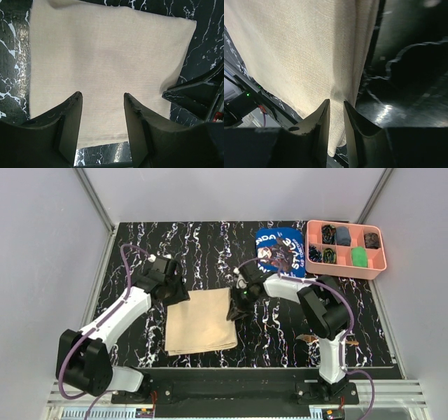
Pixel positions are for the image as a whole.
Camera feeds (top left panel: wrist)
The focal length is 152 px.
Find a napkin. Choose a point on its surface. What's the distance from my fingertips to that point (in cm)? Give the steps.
Where the fingertips would meet: pixel (104, 95), depth ≈ 14.9 cm
Napkin: pixel (109, 51), depth ≈ 24.3 cm
Forward = object depth - fingertip depth = 24.3 - 14.9 = 9.4 cm
Right of the fingertips ≈ 0.8 cm
Down from the fingertips ≈ -5.9 cm
Total distance = √(forward² + right² + down²) = √(9.4² + 0.8² + (-5.9)²) = 11.1 cm
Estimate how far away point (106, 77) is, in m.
0.257
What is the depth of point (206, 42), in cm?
29.0
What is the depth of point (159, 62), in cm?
27.4
